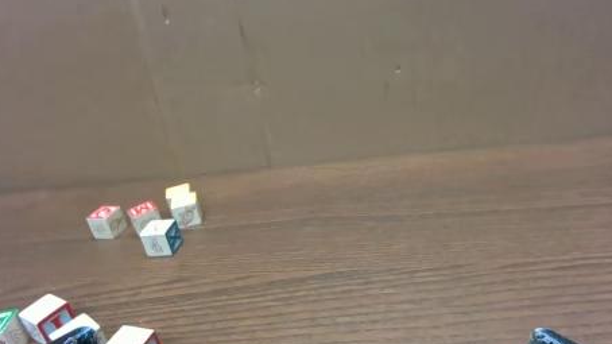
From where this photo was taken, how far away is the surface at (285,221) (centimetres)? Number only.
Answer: 50.4
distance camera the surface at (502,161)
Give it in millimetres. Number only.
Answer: 550
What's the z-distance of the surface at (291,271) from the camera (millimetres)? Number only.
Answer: 416
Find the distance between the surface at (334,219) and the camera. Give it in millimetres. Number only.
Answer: 492
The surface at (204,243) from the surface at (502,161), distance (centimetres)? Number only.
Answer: 37.9
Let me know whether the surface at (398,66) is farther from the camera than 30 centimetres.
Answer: yes
